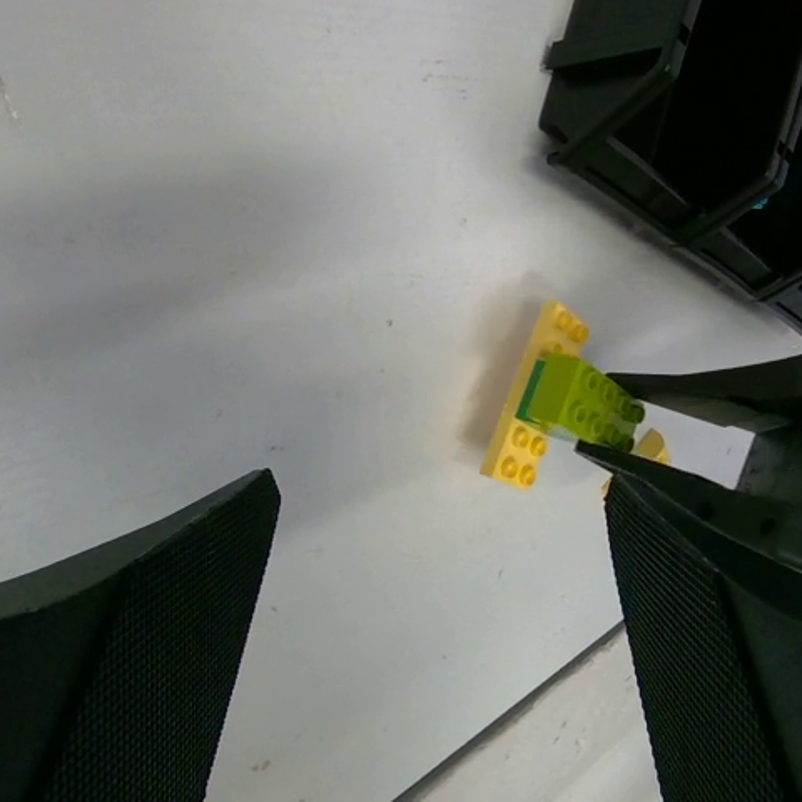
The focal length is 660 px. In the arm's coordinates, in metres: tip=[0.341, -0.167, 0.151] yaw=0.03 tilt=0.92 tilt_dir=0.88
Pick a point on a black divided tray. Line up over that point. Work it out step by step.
Black divided tray: at (764, 129)
Spot straight below the gripper: (213, 382)
Error right in the picture ≈ 0.290 m
Error up in the picture ≈ 0.115 m
Picture right, in the arm's axes = (cos(yaw), sin(yaw)) = (cos(0.03), sin(0.03)) = (1.000, 0.030)
Picture up, in the arm's axes = (-sin(yaw), cos(yaw)) = (-0.030, 1.000)
Move = error right * picture right + error up * picture up = 0.290 * (1.000, 0.030) + 0.115 * (-0.030, 1.000) = (0.287, 0.124) m
Target = tip + move = (0.341, -0.167) + (0.287, 0.124) = (0.628, -0.043) m
Length of the move = sqrt(0.287^2 + 0.124^2) = 0.313 m
Lined up before moving (within 0.02 m)? 0.313 >= 0.02, so no
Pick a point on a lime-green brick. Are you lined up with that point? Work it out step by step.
Lime-green brick: at (572, 396)
Spot straight below the gripper: (213, 382)
Error right in the picture ≈ 0.135 m
Error up in the picture ≈ -0.013 m
Picture right, in the arm's axes = (cos(yaw), sin(yaw)) = (cos(0.03), sin(0.03)) = (1.000, 0.030)
Picture up, in the arm's axes = (-sin(yaw), cos(yaw)) = (-0.030, 1.000)
Move = error right * picture right + error up * picture up = 0.135 * (1.000, 0.030) + (-0.013) * (-0.030, 1.000) = (0.135, -0.009) m
Target = tip + move = (0.341, -0.167) + (0.135, -0.009) = (0.476, -0.176) m
Length of the move = sqrt(0.135^2 + (-0.009)^2) = 0.135 m
Lined up (within 0.02 m)? 0.135 >= 0.02, so no
